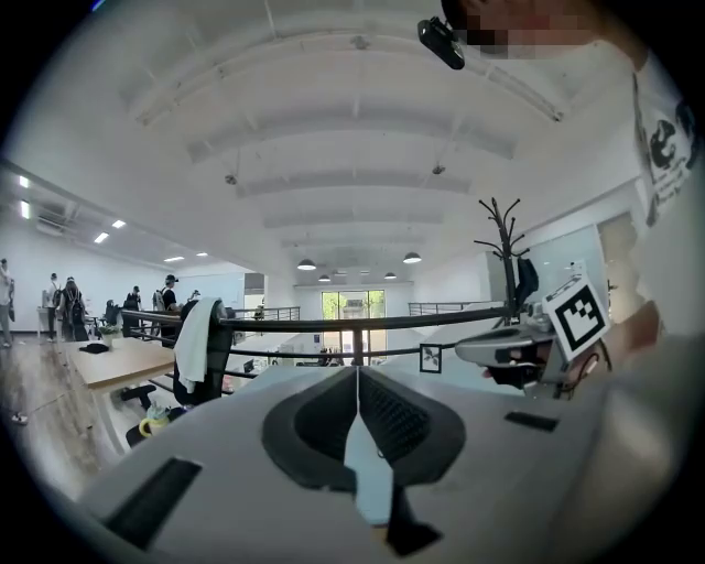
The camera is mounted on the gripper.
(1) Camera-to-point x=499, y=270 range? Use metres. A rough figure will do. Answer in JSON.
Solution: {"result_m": 3.5}
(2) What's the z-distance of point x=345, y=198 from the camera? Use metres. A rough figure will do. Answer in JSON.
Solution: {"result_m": 3.8}
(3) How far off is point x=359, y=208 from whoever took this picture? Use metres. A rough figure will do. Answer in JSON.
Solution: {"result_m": 4.2}
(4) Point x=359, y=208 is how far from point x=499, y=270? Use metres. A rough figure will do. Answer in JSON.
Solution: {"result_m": 4.1}
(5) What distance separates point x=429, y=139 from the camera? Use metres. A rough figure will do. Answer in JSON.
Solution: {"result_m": 2.1}
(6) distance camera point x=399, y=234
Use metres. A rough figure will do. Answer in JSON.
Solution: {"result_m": 5.3}
